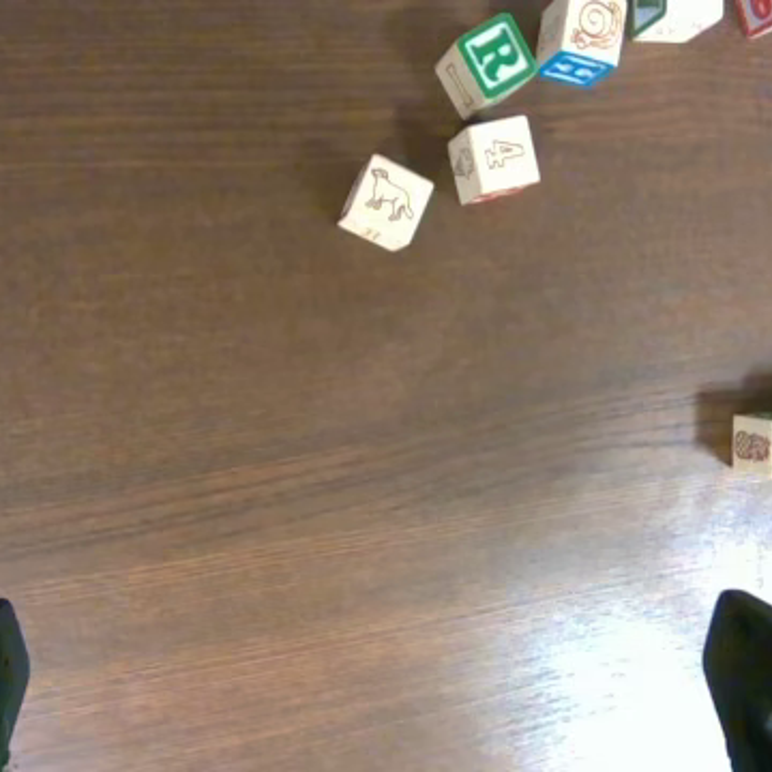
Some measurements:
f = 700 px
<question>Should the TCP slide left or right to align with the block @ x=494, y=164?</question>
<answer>Right.</answer>
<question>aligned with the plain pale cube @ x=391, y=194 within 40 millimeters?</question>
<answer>Yes.</answer>
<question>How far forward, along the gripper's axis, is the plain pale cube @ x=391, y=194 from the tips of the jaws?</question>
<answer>Approximately 239 millimeters.</answer>
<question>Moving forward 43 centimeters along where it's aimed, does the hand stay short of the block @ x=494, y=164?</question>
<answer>No.</answer>
